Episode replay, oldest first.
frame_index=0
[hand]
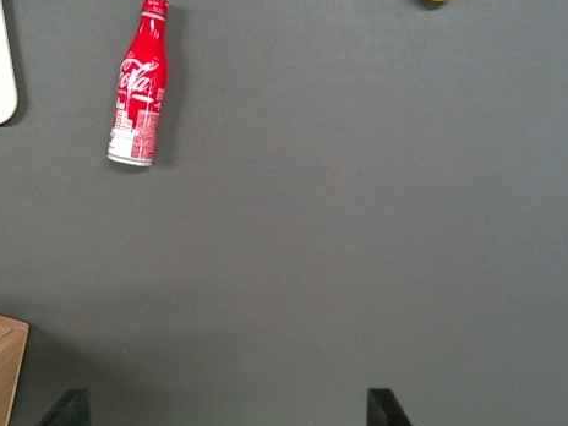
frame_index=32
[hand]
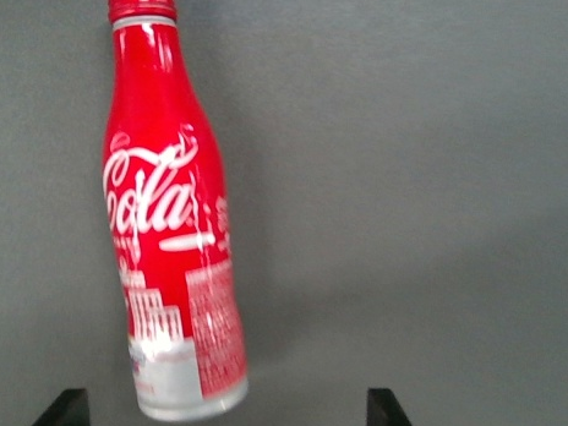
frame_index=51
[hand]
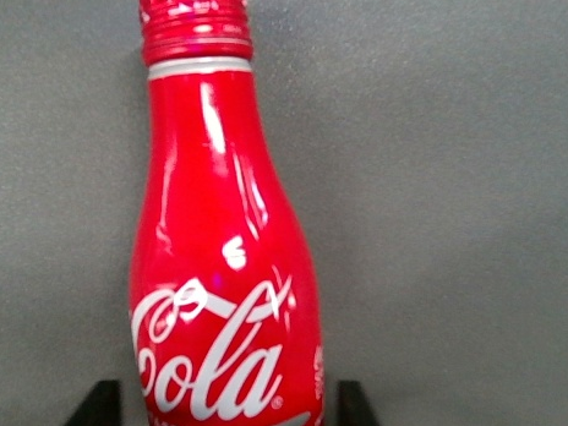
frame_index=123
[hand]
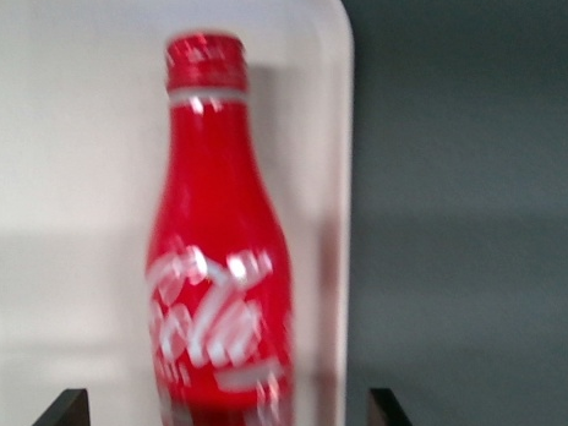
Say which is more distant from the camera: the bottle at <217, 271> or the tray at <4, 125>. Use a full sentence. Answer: Between the bottle at <217, 271> and the tray at <4, 125>, the one lying at greater depth is the tray.
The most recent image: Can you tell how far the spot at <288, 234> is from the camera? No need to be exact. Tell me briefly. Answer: The spot at <288, 234> sits 8 in from the camera.
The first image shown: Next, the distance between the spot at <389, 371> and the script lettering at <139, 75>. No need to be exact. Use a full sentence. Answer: A string stretched from the spot at <389, 371> to the script lettering at <139, 75> would measure 20 in.
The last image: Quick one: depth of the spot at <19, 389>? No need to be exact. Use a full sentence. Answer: The z-distance from the camera to the spot at <19, 389> is 8 in.
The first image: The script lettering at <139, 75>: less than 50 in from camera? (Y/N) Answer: Y
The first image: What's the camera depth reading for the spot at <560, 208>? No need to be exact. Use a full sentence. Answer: The distance between the lens and the spot at <560, 208> is 25 in.
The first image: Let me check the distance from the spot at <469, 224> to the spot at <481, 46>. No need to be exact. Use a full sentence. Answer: The direct distance between the spot at <469, 224> and the spot at <481, 46> works out to 9 in.
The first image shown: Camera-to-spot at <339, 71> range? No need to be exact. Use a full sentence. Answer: In camera coordinates, the spot at <339, 71> has a depth of 23 in.
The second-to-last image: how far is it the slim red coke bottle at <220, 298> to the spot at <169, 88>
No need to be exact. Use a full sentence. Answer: A string stretched from the slim red coke bottle at <220, 298> to the spot at <169, 88> would measure 2 in.
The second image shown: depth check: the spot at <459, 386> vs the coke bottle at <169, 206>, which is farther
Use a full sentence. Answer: Of the two, the spot at <459, 386> and the coke bottle at <169, 206>, the farther is the spot at <459, 386>.
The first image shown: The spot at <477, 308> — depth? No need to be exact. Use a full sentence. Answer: The spot at <477, 308> lies at roughly 25 in from the camera.
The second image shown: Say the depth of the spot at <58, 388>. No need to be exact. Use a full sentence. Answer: In camera coordinates, the spot at <58, 388> has a depth of 9 in.
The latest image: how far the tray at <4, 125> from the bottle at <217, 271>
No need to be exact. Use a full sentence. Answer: The distance from the tray at <4, 125> to the bottle at <217, 271> is 4 in.
